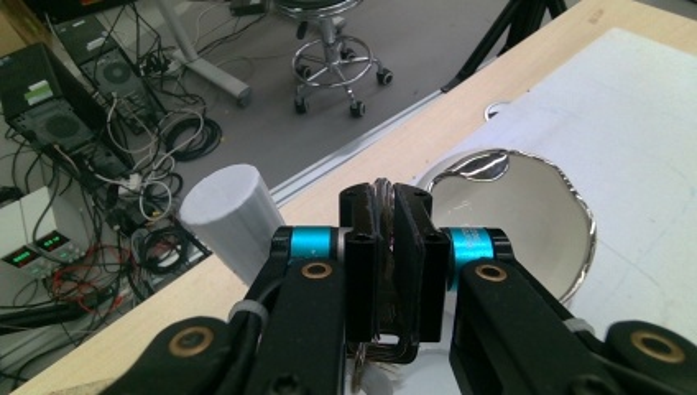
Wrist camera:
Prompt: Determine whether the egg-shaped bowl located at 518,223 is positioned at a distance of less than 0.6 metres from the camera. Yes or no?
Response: Yes.

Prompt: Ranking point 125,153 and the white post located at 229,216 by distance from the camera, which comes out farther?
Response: It's point 125,153.

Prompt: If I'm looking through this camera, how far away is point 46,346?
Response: Roughly 1.04 metres from the viewpoint.

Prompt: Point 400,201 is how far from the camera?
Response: 0.10 metres.

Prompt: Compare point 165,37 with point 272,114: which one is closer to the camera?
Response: The closer one is point 272,114.

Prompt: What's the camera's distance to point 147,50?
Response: Somewhere near 1.88 metres.

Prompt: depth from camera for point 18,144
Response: 1.58 metres.

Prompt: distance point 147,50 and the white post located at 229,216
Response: ~2.23 metres

